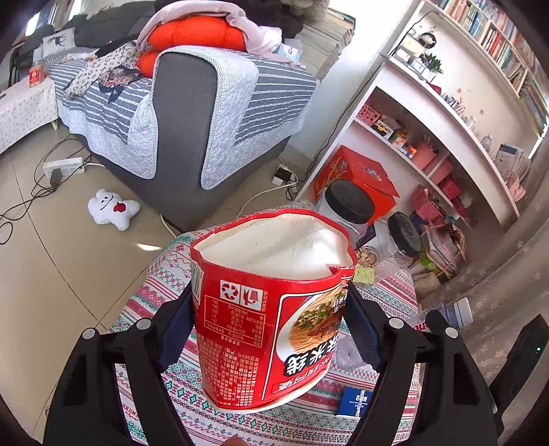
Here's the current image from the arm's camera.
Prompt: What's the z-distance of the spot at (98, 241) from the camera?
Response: about 48 cm

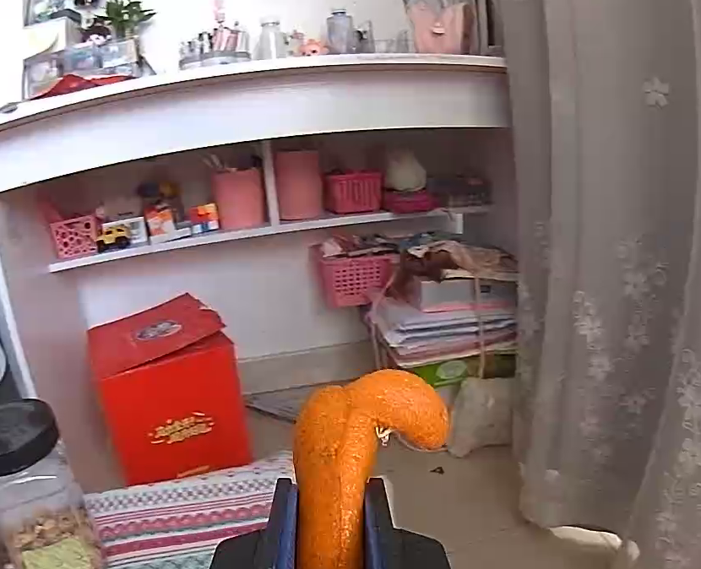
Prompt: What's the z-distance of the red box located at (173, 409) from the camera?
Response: about 87 cm

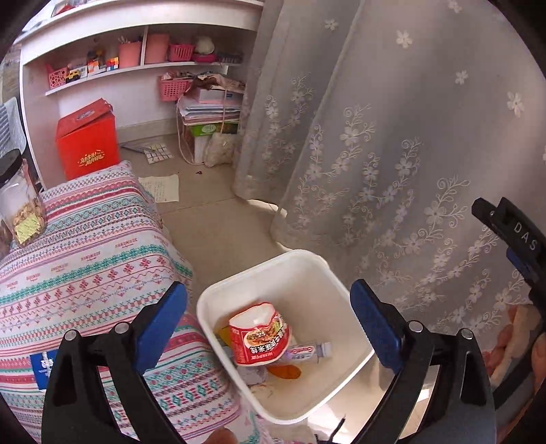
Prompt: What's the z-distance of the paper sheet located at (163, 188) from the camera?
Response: about 76 cm

